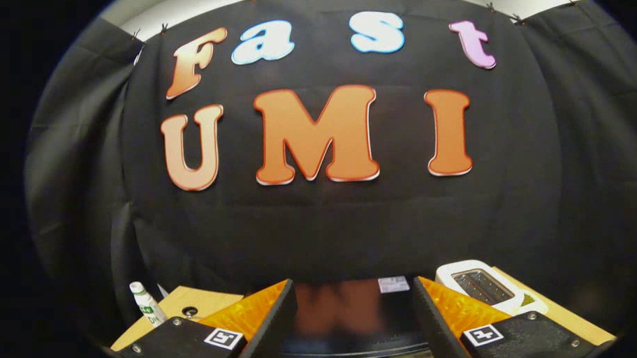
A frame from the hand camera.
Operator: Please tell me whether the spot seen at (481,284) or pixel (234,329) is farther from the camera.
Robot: the spot seen at (481,284)
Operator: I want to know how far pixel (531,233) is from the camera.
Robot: roughly 0.564 metres
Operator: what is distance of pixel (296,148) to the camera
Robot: roughly 0.629 metres
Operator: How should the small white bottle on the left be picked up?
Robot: Grip it gently around its body and keep it upright so that it doesn't tip over or spill.
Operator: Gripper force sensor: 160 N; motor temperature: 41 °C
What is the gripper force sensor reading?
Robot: The gripper force sensor reads 160 N.
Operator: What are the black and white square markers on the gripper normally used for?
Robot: Tracking position with a camera
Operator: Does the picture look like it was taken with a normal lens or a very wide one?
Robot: It looks like a very wide fisheye lens, with curved edges and dark corners.
